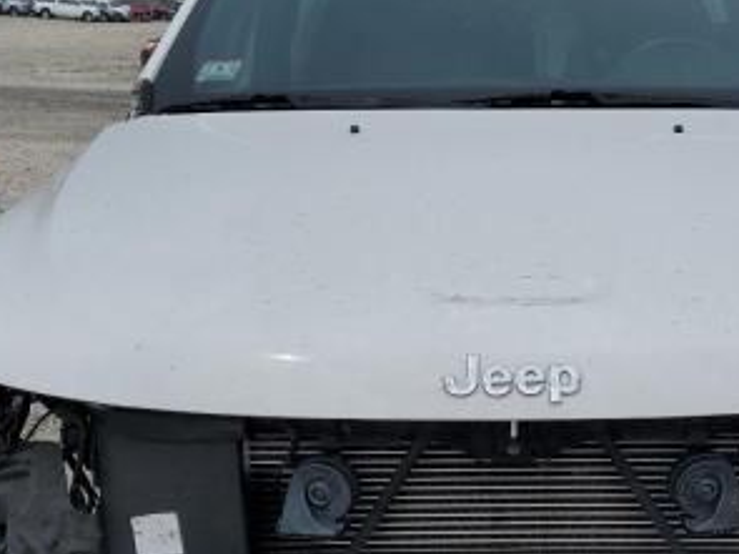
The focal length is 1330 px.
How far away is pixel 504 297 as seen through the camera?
6.44 feet

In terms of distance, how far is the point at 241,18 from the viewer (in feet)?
11.4

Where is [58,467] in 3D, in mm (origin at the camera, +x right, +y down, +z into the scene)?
(-504, 313, 2240)

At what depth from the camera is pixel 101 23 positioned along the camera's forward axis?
227 ft

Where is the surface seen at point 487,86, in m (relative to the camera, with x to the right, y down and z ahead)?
(0.27, -0.43, 3.03)

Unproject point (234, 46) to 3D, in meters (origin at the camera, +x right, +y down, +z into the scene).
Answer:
(-0.33, -0.57, 3.38)

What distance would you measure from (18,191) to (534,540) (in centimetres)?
939

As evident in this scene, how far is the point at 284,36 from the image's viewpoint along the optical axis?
338 cm

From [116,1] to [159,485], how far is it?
81.0 m

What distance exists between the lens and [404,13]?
10.9ft

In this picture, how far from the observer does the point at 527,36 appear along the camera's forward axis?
3.22m

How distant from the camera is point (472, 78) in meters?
3.07

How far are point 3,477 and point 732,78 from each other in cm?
183

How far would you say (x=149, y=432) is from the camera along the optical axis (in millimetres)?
2047

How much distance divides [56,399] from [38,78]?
2425cm

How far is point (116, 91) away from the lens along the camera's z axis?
22546 mm
